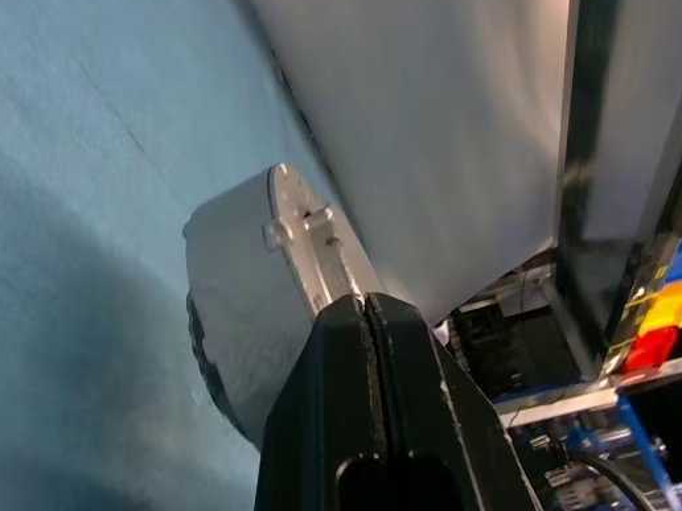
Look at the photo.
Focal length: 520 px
Q1. In this picture, how far from the camera is the point at (298, 333)?
A1. 9.5 centimeters

Q2. If I'm looking through this camera, how far away is the point at (53, 477)?
A2. 12.5 centimeters

Q3. What's the distance from my viewpoint to the point at (187, 417)?
A3. 19.1 centimeters

